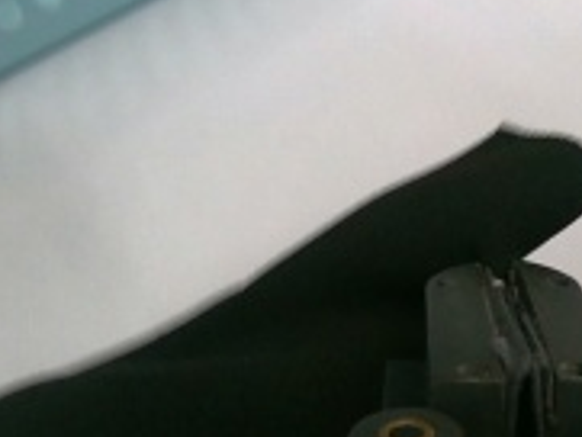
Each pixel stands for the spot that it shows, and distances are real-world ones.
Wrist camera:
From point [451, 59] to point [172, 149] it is 10.2 cm.
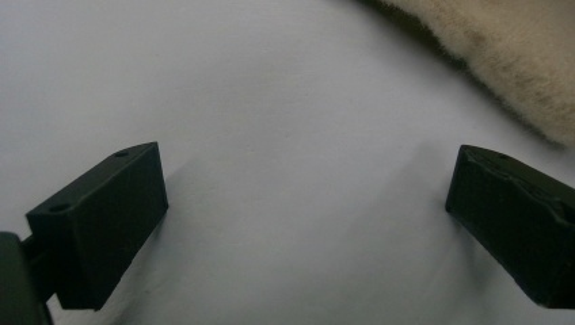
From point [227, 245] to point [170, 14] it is 10.8 cm.
